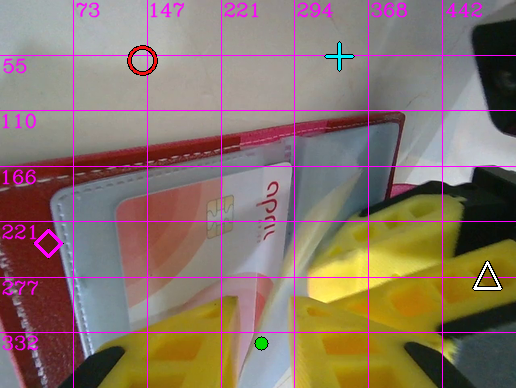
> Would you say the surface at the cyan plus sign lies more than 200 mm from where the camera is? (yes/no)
No.
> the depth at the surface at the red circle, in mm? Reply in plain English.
66 mm from the camera.
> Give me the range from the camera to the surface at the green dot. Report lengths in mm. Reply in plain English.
The surface at the green dot sits about 128 mm away.
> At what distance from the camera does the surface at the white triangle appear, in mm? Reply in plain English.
Maybe 89 mm.
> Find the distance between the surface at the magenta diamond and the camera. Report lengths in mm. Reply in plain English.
It's about 61 mm away.
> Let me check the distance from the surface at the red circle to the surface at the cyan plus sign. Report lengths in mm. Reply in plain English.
70 mm
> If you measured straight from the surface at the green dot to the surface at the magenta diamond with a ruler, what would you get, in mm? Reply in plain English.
Approximately 94 mm.
